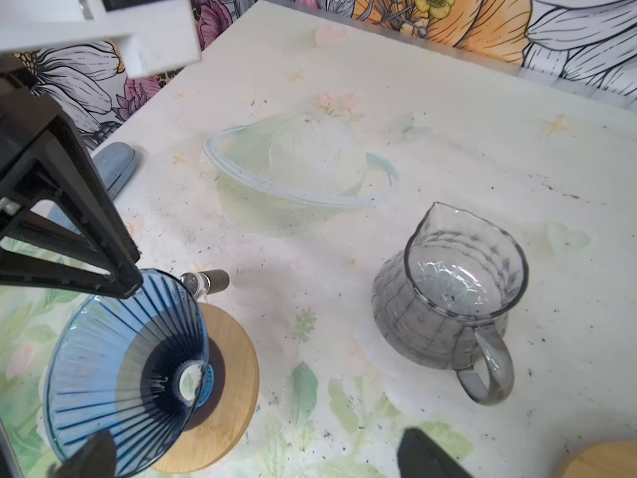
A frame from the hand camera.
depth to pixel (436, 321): 9.8in
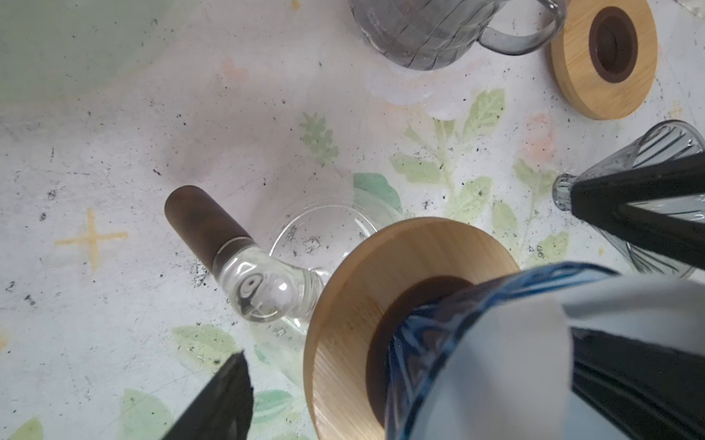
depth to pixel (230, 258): 5.3in
